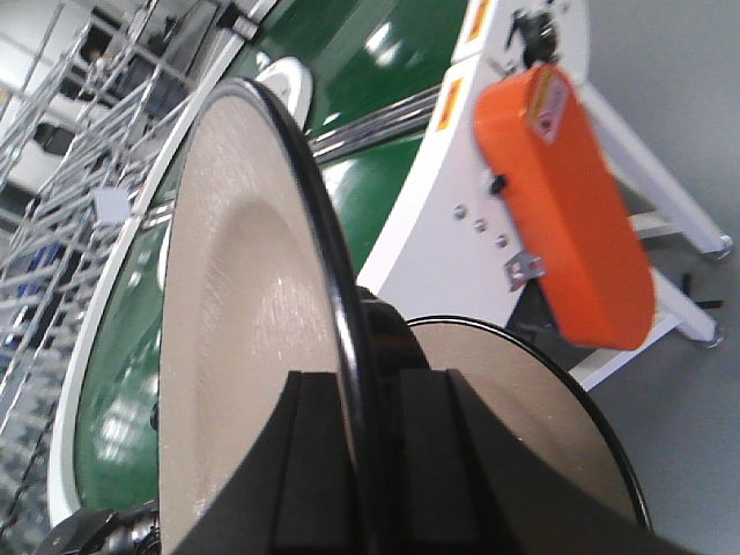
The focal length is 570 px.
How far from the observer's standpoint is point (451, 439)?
8.8 cm

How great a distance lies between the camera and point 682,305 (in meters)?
1.093

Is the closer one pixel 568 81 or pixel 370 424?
pixel 370 424

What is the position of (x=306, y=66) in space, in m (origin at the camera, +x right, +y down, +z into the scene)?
(-0.160, -0.481, 1.433)

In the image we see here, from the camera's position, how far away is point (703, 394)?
113.6 centimetres

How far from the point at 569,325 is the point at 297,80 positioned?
0.860m

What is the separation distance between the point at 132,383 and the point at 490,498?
1.525 meters

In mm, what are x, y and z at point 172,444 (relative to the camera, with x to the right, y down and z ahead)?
(-87, 81, 252)

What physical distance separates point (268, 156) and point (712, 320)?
1235 mm

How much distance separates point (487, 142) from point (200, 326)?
1.797ft

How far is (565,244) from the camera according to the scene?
2.364 feet

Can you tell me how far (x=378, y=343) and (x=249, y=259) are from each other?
111mm

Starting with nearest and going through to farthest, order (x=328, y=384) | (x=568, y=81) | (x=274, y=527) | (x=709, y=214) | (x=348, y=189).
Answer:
(x=274, y=527) < (x=328, y=384) < (x=568, y=81) < (x=348, y=189) < (x=709, y=214)

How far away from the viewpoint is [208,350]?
241 millimetres

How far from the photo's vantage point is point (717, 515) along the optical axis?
3.406 ft

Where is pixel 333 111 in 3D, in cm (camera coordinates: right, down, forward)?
(-7.8, -31.0, 120.0)

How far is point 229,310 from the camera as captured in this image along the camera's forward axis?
23.0 cm

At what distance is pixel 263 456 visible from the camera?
0.279 feet

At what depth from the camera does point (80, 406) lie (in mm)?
1717

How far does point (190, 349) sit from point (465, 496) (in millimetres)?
196

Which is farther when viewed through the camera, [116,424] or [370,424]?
[116,424]

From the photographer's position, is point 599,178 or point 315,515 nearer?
point 315,515

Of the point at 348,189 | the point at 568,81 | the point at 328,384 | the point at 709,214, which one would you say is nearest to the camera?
the point at 328,384
